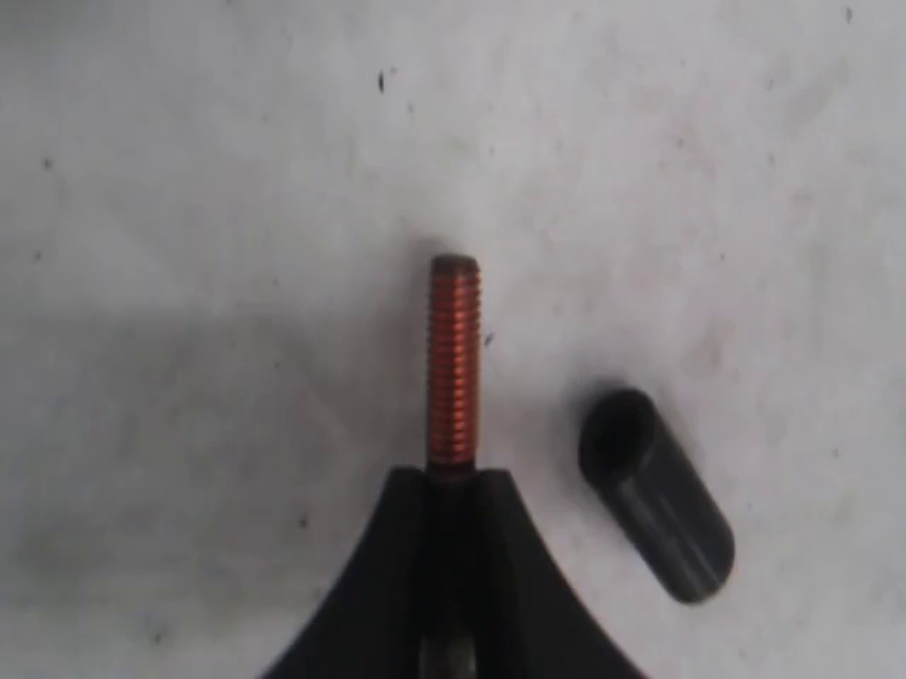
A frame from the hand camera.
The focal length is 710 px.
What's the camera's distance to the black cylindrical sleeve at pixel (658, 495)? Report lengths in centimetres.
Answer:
12.9 cm.
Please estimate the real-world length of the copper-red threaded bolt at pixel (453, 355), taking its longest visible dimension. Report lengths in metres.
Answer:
0.035 m.
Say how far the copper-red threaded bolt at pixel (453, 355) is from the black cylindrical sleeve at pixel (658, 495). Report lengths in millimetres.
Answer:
48 mm.
